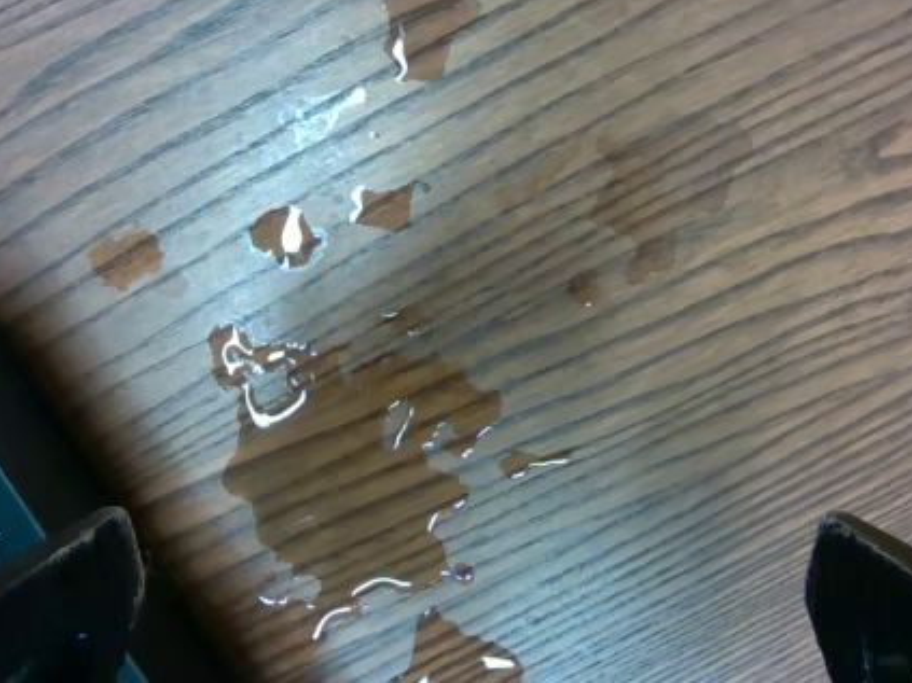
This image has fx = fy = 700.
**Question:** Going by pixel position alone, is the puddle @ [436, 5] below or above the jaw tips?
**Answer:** Above.

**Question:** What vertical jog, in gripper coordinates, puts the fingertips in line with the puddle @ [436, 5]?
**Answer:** Up: 0.063 m.

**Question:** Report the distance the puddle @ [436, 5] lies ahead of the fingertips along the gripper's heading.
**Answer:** 0.132 m.

